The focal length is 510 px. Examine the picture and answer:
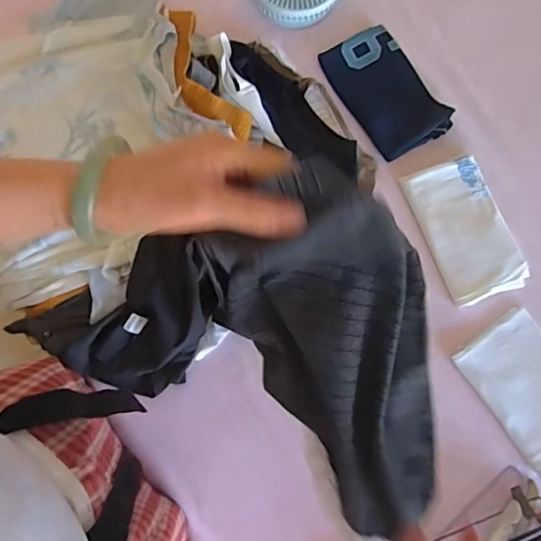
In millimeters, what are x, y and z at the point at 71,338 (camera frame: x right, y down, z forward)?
(-327, 112, 832)

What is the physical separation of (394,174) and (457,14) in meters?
0.371

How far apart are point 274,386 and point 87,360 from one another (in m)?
0.494

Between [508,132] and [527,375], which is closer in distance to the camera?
[527,375]

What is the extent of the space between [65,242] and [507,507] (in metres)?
0.828

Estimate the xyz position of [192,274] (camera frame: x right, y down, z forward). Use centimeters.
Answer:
(-11.9, 0.5, 77.2)

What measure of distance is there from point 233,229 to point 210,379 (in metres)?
0.598

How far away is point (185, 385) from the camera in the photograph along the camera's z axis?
2.782ft

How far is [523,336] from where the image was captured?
863 mm

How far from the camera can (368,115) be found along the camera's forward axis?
0.914 meters

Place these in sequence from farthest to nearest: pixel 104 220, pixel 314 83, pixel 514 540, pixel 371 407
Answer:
pixel 314 83, pixel 514 540, pixel 371 407, pixel 104 220

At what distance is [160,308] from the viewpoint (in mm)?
781

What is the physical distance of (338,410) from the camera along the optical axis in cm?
39.1

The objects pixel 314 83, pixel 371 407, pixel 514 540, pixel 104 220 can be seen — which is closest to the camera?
pixel 104 220

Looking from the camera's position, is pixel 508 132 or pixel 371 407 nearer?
pixel 371 407

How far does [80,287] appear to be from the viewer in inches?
32.88

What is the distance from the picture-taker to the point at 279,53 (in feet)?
2.984

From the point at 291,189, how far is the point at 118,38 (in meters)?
0.805

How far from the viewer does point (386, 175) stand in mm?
911

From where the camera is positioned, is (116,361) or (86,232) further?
(116,361)

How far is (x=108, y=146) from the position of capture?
291mm

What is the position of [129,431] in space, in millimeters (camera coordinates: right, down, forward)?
(-229, 260, 823)

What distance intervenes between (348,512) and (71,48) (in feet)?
2.978
